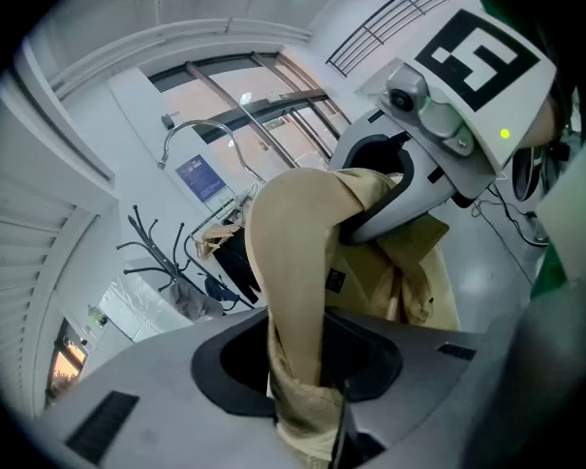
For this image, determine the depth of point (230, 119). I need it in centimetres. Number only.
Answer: 164.9
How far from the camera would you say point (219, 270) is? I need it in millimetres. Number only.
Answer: 1242
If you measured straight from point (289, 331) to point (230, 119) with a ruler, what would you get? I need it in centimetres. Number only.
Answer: 245.8
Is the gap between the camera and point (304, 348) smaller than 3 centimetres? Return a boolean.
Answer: false
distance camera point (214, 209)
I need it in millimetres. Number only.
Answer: 1276
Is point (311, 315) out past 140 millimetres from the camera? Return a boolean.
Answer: false
